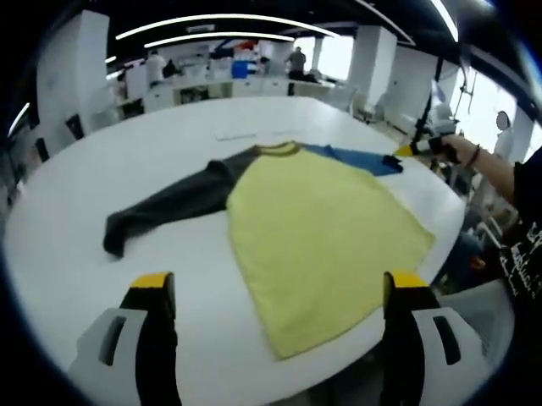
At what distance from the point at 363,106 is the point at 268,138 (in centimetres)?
369.0

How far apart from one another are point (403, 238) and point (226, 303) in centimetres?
31.9

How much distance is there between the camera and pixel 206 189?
1.051 ft

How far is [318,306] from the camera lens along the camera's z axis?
19.0 centimetres

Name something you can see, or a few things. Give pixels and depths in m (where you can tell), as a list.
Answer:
- big white table (76,254)
- long-sleeved shirt (322,224): 0.290 m

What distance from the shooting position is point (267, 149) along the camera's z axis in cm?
45.3

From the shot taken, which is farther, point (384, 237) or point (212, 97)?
point (212, 97)

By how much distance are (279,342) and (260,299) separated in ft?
0.195

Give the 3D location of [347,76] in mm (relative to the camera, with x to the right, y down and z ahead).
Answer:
(1793, -3149, 3569)

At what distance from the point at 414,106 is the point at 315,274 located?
190.79 inches

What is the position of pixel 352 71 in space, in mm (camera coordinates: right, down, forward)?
(1871, -3190, 3360)

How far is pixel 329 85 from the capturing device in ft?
7.859

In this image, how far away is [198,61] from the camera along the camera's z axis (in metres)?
4.226

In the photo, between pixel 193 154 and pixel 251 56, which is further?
pixel 251 56

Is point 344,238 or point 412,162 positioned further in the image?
point 412,162

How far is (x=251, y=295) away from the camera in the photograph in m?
0.196

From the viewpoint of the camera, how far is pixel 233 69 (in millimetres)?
1886

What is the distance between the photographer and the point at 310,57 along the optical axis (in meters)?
4.420
